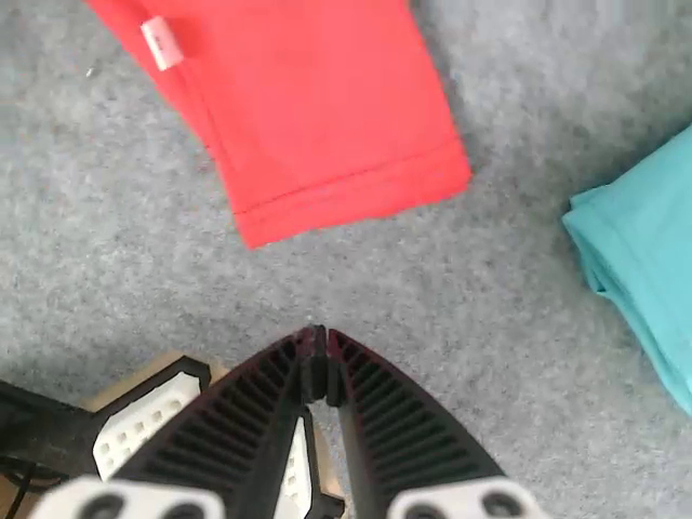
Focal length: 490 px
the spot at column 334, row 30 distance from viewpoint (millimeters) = 178
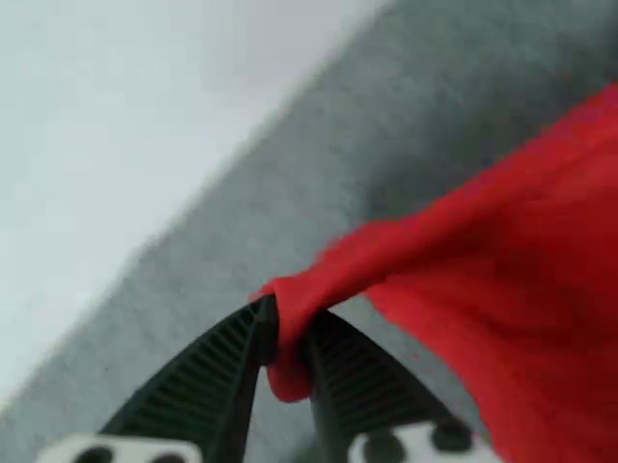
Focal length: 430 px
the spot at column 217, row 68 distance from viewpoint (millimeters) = 302
